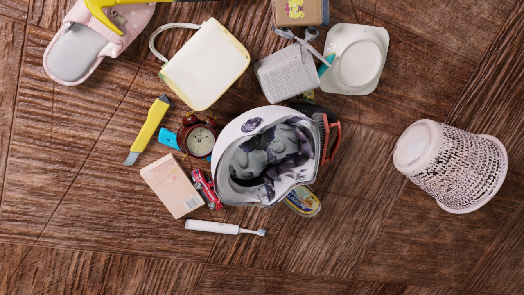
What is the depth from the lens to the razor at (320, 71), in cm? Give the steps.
Opposite edges: (332, 52), (310, 103)
Real span across the view: about 12.6 cm
Span in pixels = sqrt((332 - 310)^2 + (103 - 52)^2) = 56 px
Focal length: about 380 px
Distance from the camera = focal length * real span / span in pixels = 380 * 12.6 / 56 = 85.5 cm
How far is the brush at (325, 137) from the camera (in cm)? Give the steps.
Opposite edges: (324, 113), (332, 162)
Real span across the view: about 12.1 cm
Span in pixels = sqrt((332 - 324)^2 + (162 - 113)^2) = 50 px
Distance from the camera = focal length * real span / span in pixels = 380 * 12.1 / 50 = 92.0 cm
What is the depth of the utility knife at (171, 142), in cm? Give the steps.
Opposite edges: (159, 133), (210, 159)
Real span across the view: about 13.3 cm
Span in pixels = sqrt((210 - 159)^2 + (159 - 133)^2) = 57 px
Distance from the camera = focal length * real span / span in pixels = 380 * 13.3 / 57 = 88.7 cm
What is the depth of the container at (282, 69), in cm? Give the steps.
Opposite edges: (259, 82), (314, 61)
Real span across the view: about 12.6 cm
Span in pixels = sqrt((314 - 259)^2 + (82 - 61)^2) = 59 px
Distance from the camera = focal length * real span / span in pixels = 380 * 12.6 / 59 = 81.2 cm
